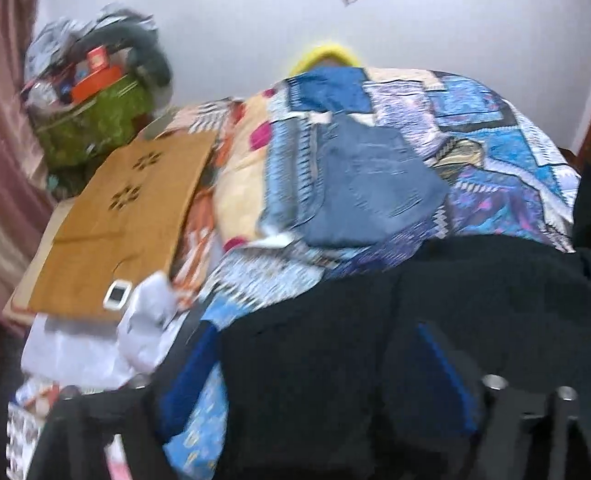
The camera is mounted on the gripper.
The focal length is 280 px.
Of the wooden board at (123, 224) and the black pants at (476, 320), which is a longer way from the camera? The wooden board
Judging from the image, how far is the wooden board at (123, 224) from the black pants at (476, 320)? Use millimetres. About 537 mm
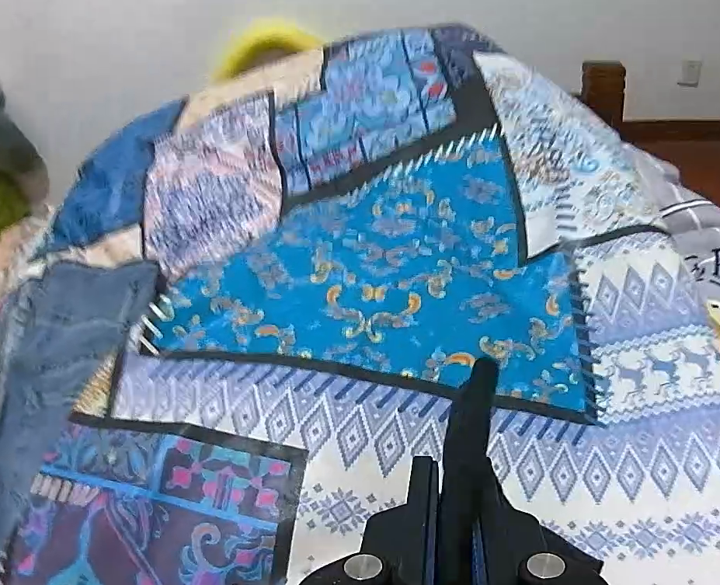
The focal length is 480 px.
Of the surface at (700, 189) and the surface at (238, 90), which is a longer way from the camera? The surface at (700, 189)
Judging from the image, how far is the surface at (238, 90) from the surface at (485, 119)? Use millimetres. About 352 mm
